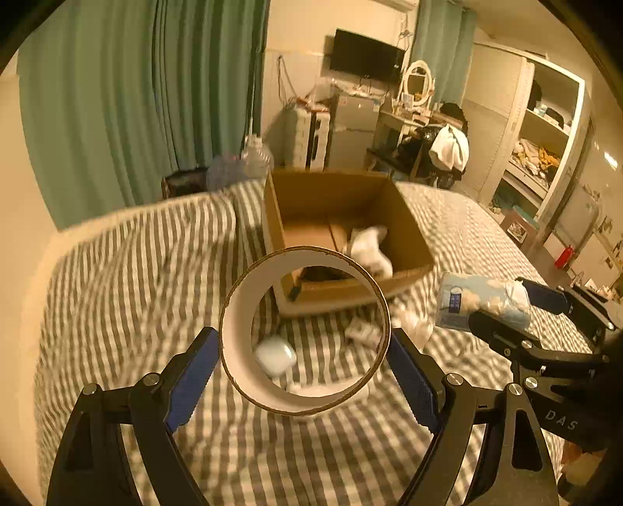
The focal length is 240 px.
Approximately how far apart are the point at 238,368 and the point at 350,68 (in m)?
2.09

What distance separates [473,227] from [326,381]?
0.48 meters

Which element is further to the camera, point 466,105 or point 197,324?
point 466,105

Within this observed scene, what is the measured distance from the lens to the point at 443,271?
1.256ft

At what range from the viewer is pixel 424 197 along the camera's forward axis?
0.50 meters

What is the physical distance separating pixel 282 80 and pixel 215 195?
5.238 feet

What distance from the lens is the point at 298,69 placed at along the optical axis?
141.0 cm

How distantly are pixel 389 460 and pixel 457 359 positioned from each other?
0.19 m

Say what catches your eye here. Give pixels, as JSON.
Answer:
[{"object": "tape ring", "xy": [249, 350]}]

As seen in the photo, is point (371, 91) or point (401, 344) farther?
point (371, 91)

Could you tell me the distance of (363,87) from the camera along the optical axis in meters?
1.55

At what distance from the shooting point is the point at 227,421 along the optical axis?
0.693 ft

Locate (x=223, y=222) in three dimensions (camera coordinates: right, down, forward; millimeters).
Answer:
(-149, -70, 403)

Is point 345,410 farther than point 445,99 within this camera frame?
No

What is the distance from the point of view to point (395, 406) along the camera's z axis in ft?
0.74

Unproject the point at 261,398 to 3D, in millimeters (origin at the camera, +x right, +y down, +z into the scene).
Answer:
(-26, 76, 116)

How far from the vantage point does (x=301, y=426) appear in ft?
0.71

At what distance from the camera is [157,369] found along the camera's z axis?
0.723 feet
